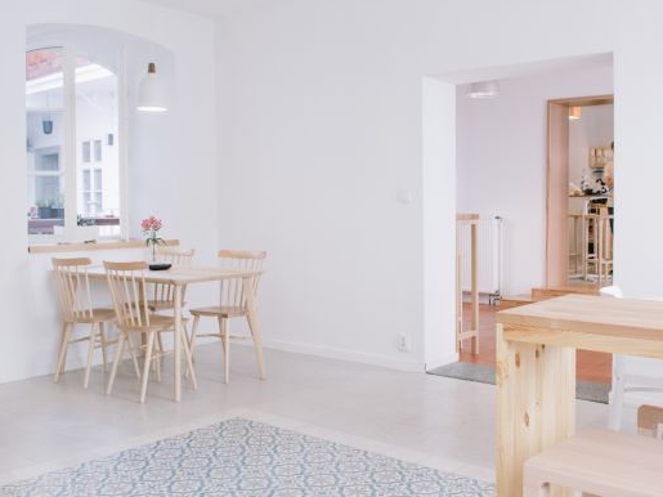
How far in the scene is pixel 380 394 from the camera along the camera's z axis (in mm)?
4649

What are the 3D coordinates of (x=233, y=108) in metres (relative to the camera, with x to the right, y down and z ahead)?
(-0.85, -1.22, 6.40)

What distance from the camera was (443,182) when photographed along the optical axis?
17.6ft

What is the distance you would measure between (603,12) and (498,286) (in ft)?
14.8

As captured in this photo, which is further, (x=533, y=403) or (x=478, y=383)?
(x=478, y=383)

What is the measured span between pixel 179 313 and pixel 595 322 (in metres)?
3.44

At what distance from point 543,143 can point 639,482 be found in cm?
692

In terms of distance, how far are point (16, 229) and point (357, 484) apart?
3.37m

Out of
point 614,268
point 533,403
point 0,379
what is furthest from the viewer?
point 0,379

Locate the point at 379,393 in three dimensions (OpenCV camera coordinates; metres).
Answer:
(0.31, 0.93, 4.68)

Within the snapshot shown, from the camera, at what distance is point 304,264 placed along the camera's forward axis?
594 cm

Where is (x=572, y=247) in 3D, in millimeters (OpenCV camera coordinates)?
(3214, -6, 9514)

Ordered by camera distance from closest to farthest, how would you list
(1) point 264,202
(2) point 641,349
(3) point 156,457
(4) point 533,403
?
(2) point 641,349 → (4) point 533,403 → (3) point 156,457 → (1) point 264,202

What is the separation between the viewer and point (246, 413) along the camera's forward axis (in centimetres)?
428

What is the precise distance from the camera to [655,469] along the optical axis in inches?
60.1

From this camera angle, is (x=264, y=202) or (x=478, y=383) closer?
(x=478, y=383)

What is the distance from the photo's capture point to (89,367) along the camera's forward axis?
4.96 metres

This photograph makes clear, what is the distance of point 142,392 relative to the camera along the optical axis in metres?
4.56

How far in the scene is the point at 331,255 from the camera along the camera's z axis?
574 centimetres

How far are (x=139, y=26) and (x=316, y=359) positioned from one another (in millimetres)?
3048

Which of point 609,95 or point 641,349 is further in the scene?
point 609,95

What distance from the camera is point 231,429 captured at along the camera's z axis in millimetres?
3996

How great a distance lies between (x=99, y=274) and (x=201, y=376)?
39.0 inches
